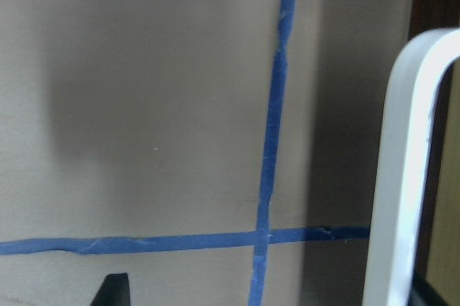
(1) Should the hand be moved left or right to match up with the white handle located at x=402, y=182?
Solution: right
